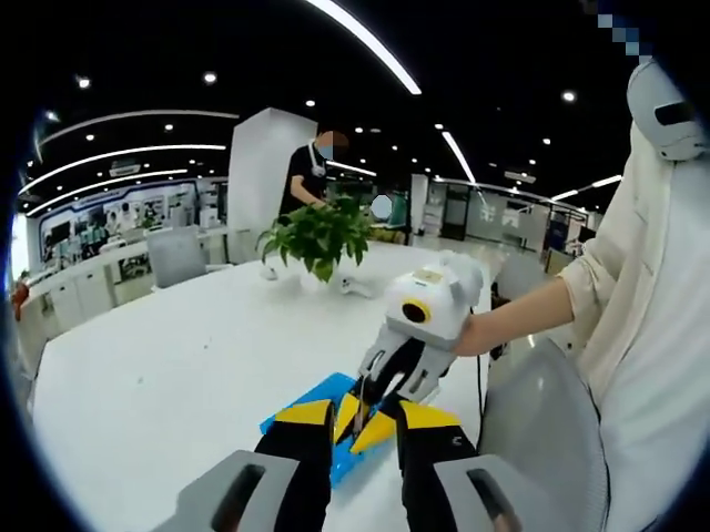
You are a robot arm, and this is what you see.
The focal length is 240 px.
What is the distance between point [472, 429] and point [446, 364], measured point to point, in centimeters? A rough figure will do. 22 cm.
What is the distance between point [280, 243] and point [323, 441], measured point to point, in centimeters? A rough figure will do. 70 cm.
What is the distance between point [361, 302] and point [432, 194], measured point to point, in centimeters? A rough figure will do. 568 cm.
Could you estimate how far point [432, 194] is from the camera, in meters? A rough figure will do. 5.58 m.
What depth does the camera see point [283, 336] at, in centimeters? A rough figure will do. 54 cm.
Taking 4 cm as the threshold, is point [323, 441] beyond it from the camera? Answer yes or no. Yes.
